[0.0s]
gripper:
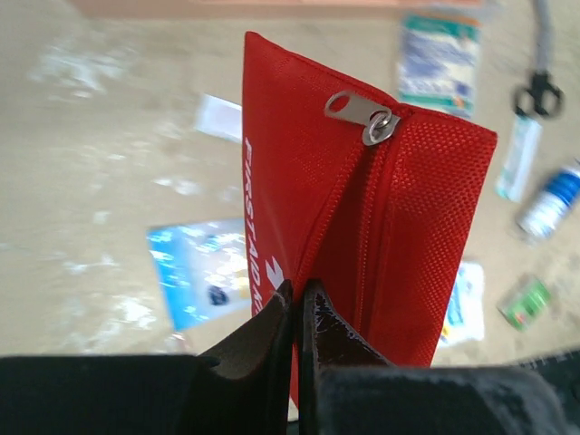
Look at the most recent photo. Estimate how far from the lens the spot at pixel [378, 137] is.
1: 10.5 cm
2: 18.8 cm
1
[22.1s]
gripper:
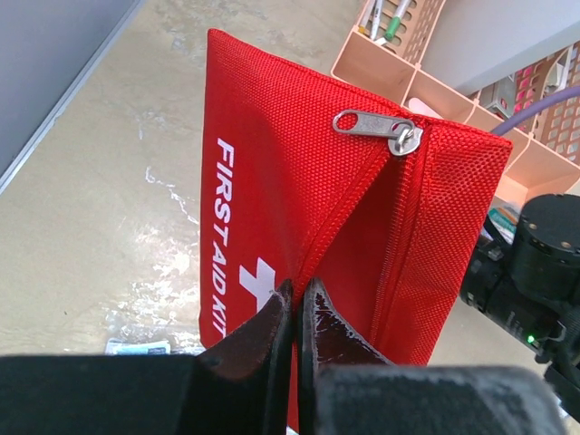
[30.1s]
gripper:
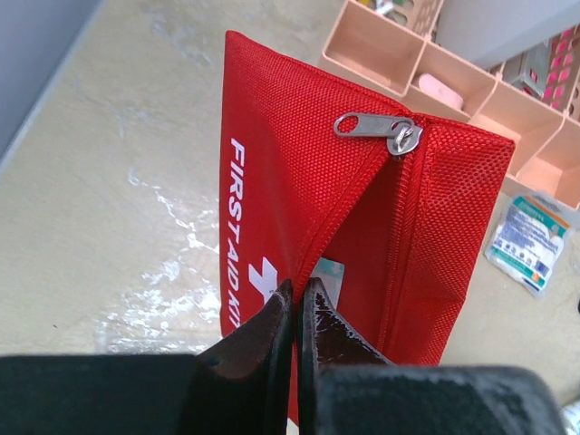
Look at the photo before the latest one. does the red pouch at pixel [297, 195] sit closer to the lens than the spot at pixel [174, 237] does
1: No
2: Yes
2
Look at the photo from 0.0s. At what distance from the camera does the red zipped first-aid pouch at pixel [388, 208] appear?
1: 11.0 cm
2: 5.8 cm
1
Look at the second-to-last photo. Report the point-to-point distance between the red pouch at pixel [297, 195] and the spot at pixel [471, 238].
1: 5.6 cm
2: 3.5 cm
1
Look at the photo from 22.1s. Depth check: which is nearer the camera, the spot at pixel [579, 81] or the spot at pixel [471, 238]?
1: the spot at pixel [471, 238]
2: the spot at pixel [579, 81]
1
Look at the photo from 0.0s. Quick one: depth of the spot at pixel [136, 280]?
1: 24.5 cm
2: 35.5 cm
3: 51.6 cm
2
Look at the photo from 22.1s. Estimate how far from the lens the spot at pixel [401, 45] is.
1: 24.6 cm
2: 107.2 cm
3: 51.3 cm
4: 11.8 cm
3
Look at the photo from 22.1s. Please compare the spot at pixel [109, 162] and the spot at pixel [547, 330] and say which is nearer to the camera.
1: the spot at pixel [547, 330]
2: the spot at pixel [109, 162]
1
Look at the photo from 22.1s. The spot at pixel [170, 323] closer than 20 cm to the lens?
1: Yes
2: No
2
